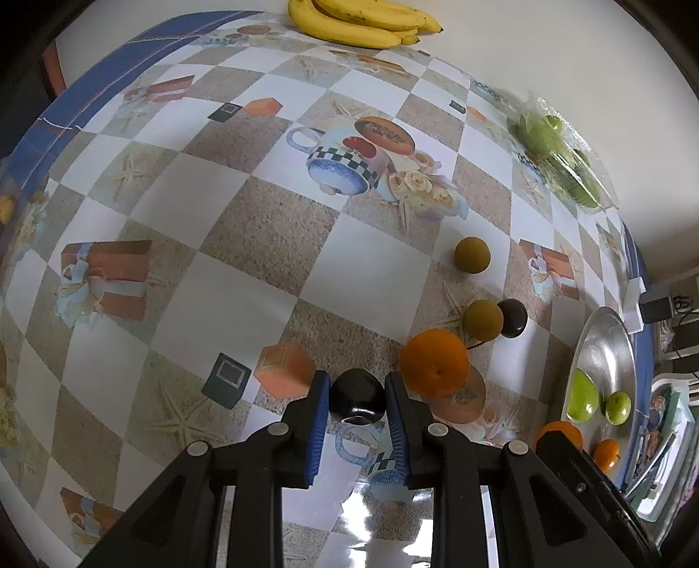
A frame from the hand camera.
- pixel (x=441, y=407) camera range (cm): 15.1
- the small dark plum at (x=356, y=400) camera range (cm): 11.6
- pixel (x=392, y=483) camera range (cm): 13.3
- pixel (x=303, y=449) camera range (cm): 7.2
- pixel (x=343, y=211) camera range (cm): 16.3
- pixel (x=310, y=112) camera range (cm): 17.5
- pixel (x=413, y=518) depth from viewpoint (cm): 13.0
